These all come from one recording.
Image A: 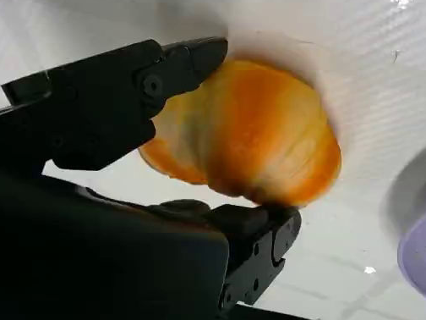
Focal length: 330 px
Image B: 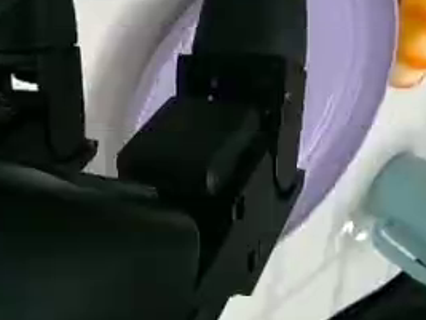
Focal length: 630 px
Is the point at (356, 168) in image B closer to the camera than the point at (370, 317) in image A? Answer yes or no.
No
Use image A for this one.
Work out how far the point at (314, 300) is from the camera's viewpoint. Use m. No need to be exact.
0.33 m
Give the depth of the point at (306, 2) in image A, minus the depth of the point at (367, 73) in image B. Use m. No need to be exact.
-0.26 m
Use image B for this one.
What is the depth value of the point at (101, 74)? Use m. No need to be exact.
0.26 m
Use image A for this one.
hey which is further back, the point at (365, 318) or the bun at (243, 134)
The point at (365, 318)
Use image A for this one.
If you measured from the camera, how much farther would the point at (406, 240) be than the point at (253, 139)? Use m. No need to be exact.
0.03 m
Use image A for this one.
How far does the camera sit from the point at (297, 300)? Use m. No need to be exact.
0.35 m
